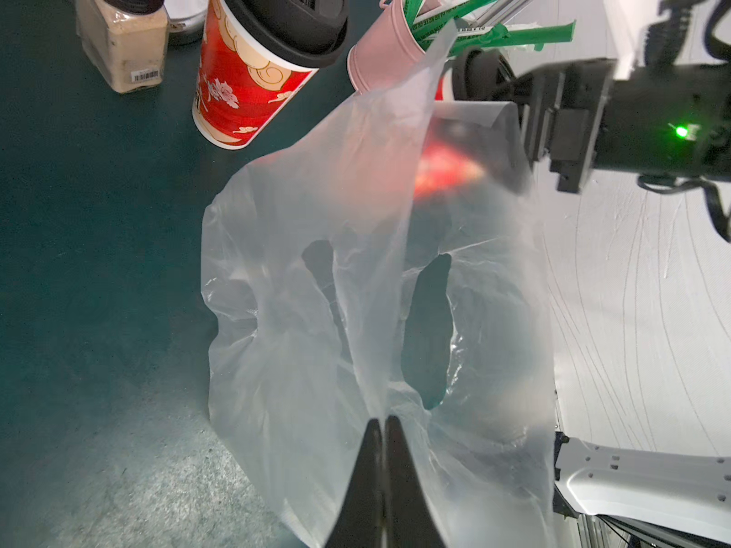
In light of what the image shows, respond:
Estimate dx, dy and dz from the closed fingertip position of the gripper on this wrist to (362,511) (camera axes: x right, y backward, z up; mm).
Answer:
(-6, 33, 3)

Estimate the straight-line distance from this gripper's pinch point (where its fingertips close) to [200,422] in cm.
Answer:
25.1

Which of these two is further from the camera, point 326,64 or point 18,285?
point 18,285

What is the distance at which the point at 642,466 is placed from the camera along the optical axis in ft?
1.033

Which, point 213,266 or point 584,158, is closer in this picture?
point 584,158

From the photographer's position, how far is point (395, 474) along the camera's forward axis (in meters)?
0.072

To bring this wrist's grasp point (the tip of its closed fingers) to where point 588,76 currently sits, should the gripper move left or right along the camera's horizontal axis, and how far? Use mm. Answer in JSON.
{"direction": "right", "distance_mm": 116}

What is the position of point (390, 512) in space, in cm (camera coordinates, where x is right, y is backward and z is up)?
(0.5, -6.4, -4.6)

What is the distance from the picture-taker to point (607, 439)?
0.613m

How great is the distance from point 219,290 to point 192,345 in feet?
0.166

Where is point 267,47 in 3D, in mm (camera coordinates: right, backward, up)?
(-57, -181, 125)

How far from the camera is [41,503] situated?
8.83 inches

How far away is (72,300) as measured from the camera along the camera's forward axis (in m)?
0.243

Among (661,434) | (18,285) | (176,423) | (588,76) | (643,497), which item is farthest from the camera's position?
(661,434)

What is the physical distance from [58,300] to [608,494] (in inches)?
21.26

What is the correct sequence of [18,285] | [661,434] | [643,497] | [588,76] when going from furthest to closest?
[661,434]
[643,497]
[18,285]
[588,76]

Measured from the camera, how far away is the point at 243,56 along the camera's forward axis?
0.651 ft

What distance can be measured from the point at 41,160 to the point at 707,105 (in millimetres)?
425

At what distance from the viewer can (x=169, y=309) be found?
27.7 cm

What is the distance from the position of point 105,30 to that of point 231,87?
0.085 meters

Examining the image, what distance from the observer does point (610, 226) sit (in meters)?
0.542

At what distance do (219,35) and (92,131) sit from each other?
14.6cm

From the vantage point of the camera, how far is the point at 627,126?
16.0 centimetres

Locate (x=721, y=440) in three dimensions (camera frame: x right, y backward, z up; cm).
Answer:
(58.5, -47.6, -25.6)

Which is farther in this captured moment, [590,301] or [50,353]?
[590,301]

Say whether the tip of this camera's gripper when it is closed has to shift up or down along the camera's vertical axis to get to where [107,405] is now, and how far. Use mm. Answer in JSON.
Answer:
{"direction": "down", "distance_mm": 46}
